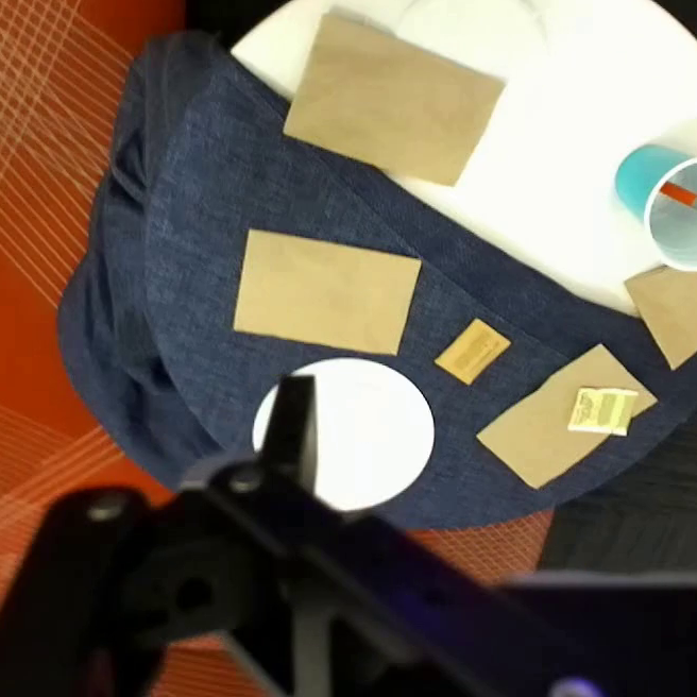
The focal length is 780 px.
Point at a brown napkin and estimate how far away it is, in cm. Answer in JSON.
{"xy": [393, 105], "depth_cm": 67.3}
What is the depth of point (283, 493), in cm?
11.2
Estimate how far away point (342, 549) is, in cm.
9.2
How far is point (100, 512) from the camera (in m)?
0.104
